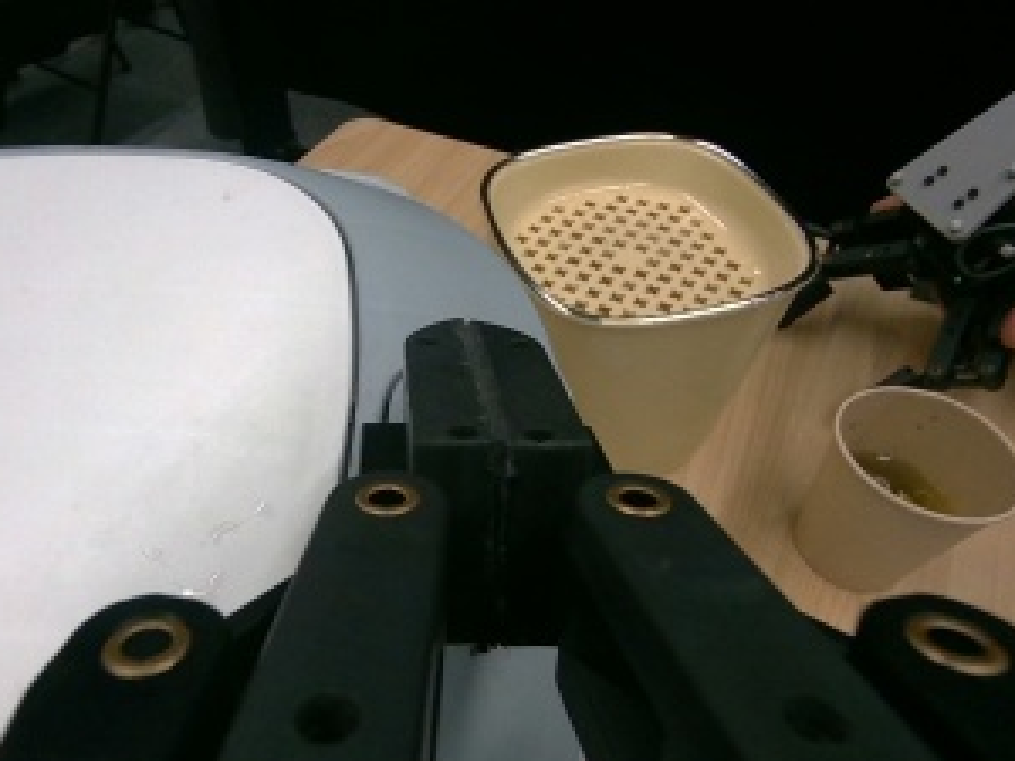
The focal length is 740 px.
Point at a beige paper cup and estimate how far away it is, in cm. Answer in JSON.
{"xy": [915, 481], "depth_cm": 35.5}
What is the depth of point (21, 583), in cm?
9.6
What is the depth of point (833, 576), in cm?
36.0
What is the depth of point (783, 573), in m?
0.369
